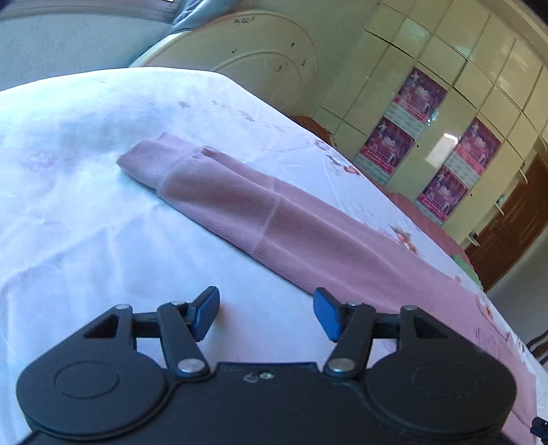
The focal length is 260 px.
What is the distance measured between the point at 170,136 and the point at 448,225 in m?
2.66

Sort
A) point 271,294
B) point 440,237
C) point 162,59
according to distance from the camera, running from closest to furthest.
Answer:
point 271,294
point 162,59
point 440,237

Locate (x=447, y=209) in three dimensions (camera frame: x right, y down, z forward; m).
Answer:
(1.757, -0.230, 2.048)

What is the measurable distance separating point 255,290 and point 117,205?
127mm

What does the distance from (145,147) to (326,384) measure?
0.24m

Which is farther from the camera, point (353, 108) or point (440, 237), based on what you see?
point (353, 108)

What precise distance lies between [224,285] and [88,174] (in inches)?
6.03

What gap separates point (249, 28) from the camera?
747mm

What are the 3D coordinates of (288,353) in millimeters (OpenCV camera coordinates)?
(14, 81, 159)

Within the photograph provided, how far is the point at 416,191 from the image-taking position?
2125 millimetres

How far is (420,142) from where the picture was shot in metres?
1.93

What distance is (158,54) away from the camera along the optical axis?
0.55 m

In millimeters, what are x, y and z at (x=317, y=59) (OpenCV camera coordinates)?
(338, -1181, 1431)

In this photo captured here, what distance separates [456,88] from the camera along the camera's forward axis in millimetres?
1537

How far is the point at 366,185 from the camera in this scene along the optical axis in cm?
48.5

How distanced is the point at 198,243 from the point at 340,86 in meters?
2.38

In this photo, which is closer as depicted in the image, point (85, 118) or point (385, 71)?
point (85, 118)

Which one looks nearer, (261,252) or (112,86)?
(261,252)

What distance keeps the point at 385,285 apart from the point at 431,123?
2.32 metres

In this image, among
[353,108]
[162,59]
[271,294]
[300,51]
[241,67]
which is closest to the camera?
[271,294]

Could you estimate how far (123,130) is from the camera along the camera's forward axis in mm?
227

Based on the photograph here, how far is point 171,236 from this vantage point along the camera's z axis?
18.4 centimetres

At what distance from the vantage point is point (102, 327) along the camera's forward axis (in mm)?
75
